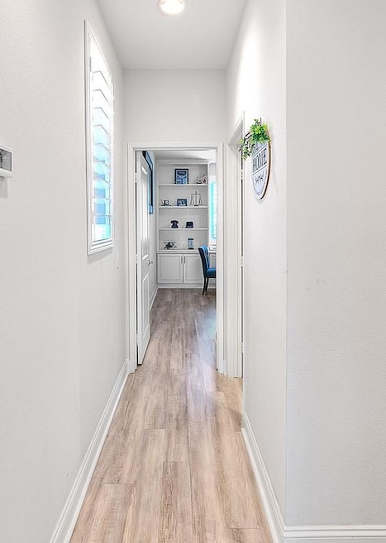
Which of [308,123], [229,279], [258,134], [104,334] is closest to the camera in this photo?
[308,123]

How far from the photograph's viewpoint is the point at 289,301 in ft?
6.36

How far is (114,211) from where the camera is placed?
3824 millimetres

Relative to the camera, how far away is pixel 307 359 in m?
1.94

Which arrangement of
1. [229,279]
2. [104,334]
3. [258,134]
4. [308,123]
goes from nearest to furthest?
[308,123] < [258,134] < [104,334] < [229,279]

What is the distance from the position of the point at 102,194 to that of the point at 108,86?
773 mm

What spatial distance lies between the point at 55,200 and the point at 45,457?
97 centimetres

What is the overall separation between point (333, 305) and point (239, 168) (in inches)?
103

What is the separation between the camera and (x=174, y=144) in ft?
14.6

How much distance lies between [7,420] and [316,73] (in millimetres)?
1575

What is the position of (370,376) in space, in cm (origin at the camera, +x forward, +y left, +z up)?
(194, -69, -41)

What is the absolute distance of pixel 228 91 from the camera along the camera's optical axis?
14.0 ft

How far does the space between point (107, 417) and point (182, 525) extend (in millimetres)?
1271

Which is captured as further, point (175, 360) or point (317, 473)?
point (175, 360)

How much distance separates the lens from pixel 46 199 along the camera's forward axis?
1939 millimetres

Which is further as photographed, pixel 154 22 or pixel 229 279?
pixel 229 279

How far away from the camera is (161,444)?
3.13 meters

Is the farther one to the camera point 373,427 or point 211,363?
point 211,363

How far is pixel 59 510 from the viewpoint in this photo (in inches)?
80.3

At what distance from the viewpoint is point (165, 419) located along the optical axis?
3.55 metres

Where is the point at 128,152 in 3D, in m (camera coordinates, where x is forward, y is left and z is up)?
(4.51, 0.55, 1.02)

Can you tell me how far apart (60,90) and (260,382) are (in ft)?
5.40

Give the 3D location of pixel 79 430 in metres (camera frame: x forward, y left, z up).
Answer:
(2.47, 0.54, -0.77)
